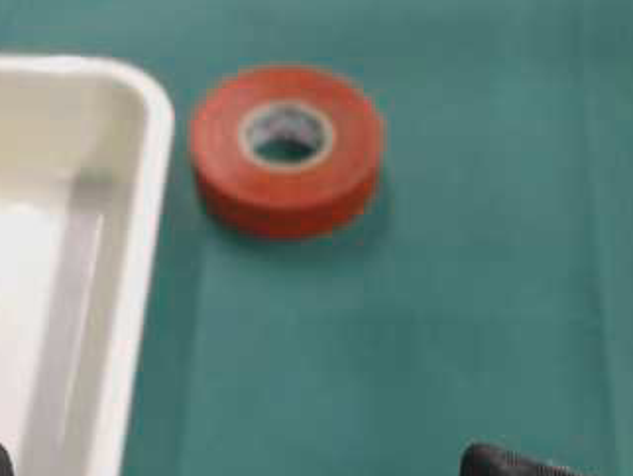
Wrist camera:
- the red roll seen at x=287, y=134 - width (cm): 7.2
